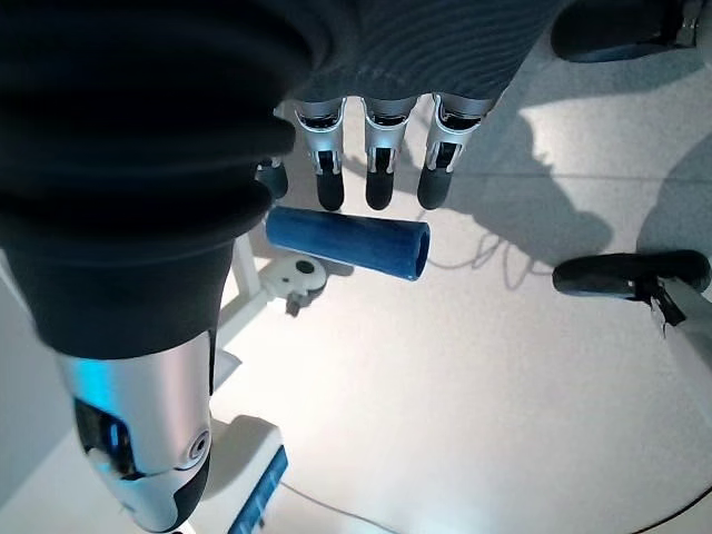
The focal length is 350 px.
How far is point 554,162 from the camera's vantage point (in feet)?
1.668

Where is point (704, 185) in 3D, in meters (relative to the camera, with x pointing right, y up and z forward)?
(0.487, 0.131, 0.459)

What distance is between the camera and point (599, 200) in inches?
20.19

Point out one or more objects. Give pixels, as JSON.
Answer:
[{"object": "blue handle", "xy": [346, 240]}]

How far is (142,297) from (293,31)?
5.2 cm

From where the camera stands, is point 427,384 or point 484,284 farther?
point 427,384

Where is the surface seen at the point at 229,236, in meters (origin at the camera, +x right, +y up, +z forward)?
(-0.020, 0.009, 0.065)

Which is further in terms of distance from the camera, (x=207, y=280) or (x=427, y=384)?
(x=427, y=384)

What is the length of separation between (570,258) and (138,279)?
0.651 meters

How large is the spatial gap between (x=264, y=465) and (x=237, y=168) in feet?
1.240

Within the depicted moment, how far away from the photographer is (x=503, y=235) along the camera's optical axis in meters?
0.584

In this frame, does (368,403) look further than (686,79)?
Yes

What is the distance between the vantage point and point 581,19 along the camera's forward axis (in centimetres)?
40.9

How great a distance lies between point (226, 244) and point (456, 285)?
63.6 centimetres

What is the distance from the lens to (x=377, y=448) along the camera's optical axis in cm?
99.7

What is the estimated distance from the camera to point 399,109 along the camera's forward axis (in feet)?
0.477

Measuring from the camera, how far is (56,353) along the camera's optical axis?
0.071 m

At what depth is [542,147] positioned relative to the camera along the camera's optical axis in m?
0.503
